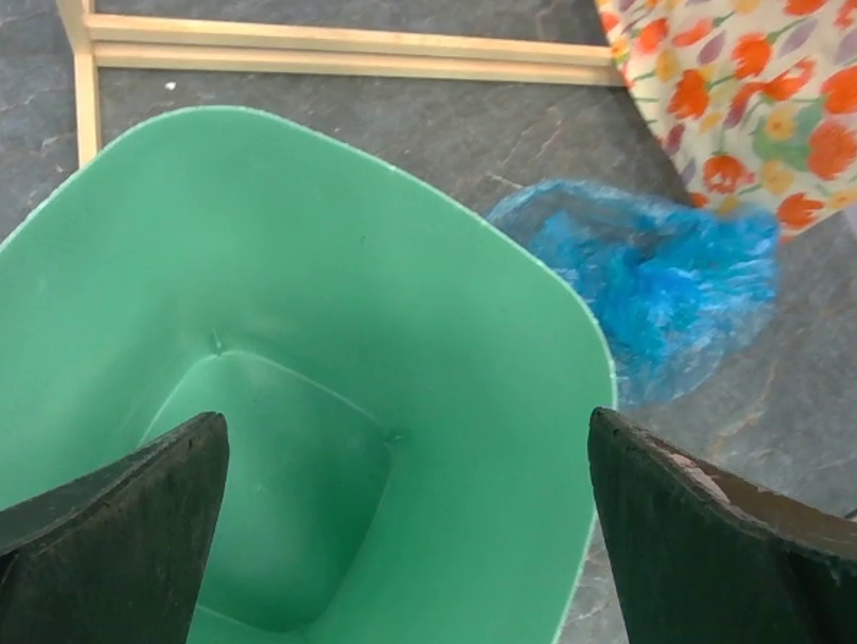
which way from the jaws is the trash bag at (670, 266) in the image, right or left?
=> Right.
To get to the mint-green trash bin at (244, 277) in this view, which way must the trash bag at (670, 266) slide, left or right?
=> Left.
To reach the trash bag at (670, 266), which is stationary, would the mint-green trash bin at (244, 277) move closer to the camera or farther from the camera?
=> Farther.
